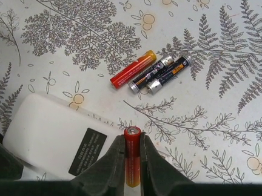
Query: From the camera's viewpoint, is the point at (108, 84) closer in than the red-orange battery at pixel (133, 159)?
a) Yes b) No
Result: b
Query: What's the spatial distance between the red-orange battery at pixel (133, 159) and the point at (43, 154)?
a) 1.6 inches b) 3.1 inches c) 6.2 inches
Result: b
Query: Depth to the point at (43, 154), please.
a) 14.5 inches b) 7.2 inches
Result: b
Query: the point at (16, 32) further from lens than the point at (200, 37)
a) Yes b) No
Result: a
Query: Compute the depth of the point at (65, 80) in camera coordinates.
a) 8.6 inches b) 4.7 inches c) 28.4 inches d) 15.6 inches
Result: a
